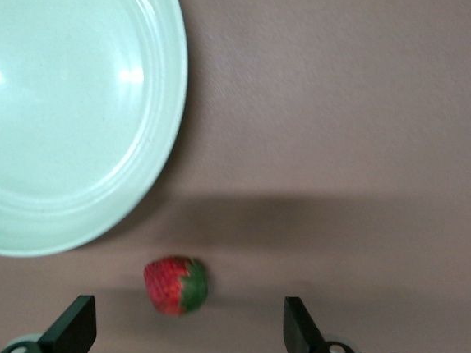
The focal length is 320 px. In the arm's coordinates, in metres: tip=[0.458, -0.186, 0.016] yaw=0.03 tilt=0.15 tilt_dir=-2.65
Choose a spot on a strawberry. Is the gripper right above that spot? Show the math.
Strawberry: at (176, 278)
Going straight down, the gripper lands at: (192, 299)
Gap right in the picture ~ -0.009 m
Gap up in the picture ~ 0.010 m
Picture right, in the arm's axes = (cos(yaw), sin(yaw)) = (cos(0.03), sin(0.03)) = (1.000, 0.030)
Picture up, in the arm's axes = (-sin(yaw), cos(yaw)) = (-0.030, 1.000)
Move = gap right * picture right + gap up * picture up = -0.009 * (1.000, 0.030) + 0.010 * (-0.030, 1.000) = (-0.009, 0.010) m
Target = tip + move = (0.458, -0.186) + (-0.009, 0.010) = (0.449, -0.176) m
Length of the move = sqrt((-0.009)**2 + 0.010**2) = 0.013 m
Lined up (within 0.02 m)? 0.013 < 0.02, so yes
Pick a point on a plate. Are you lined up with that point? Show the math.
Plate: at (66, 73)
Going straight down, the gripper lands at: (192, 299)
Gap right in the picture ~ -0.072 m
Gap up in the picture ~ 0.122 m
Picture right, in the arm's axes = (cos(yaw), sin(yaw)) = (cos(0.03), sin(0.03)) = (1.000, 0.030)
Picture up, in the arm's axes = (-sin(yaw), cos(yaw)) = (-0.030, 1.000)
Move = gap right * picture right + gap up * picture up = -0.072 * (1.000, 0.030) + 0.122 * (-0.030, 1.000) = (-0.076, 0.120) m
Target = tip + move = (0.458, -0.186) + (-0.076, 0.120) = (0.382, -0.066) m
Length of the move = sqrt((-0.076)**2 + 0.120**2) = 0.142 m
Lined up (within 0.02 m)? 0.142 >= 0.02, so no
